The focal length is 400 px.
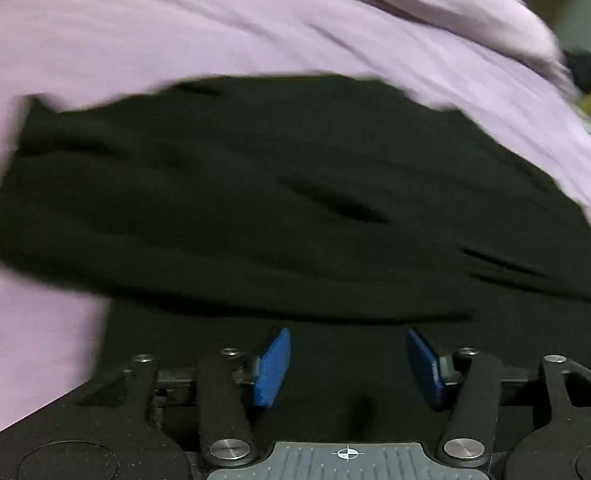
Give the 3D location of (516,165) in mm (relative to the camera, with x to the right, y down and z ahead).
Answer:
(242, -84, 385)

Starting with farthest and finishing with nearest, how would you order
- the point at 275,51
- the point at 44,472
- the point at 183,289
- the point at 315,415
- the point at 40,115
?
the point at 275,51 → the point at 40,115 → the point at 183,289 → the point at 315,415 → the point at 44,472

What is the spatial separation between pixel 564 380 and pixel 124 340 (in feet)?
0.537

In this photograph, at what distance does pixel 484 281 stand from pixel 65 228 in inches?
10.21

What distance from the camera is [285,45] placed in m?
0.418

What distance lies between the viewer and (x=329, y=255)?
22.2cm

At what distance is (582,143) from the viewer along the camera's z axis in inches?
23.17

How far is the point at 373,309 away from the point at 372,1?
0.700m

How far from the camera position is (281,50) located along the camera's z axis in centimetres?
40.9

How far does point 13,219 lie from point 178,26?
12.21 inches

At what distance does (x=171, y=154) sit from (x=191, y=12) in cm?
28.6

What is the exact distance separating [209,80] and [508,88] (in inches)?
22.31

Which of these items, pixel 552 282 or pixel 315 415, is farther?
pixel 552 282

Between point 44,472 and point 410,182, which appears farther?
point 410,182

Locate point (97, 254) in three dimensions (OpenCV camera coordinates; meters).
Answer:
(-0.098, 0.007, 0.178)

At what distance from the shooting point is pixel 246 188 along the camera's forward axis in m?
0.238

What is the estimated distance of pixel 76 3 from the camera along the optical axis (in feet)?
1.199

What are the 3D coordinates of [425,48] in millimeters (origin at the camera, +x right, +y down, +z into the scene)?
(210, -324, 583)

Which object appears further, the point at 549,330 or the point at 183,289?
the point at 549,330

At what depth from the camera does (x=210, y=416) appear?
74 mm

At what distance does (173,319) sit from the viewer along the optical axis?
0.174 meters

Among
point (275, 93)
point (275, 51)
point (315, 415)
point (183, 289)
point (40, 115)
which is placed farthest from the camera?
point (275, 51)

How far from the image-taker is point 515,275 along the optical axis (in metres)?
0.262
